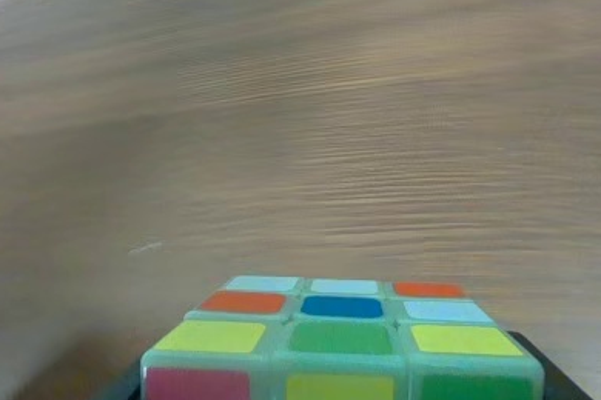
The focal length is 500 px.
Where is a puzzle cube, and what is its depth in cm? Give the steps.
Pixel: (341, 368)
Opposite edges: (141, 368), (541, 368)
Size in the image = 541 - 141 = 400 px
Actual size: about 5.6 cm
Depth = focal length * actual size / size in the image = 500 * 5.6 / 400 = 7.0 cm
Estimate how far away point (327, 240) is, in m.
0.31
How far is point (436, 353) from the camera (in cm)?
7.1
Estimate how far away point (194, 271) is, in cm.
33.9
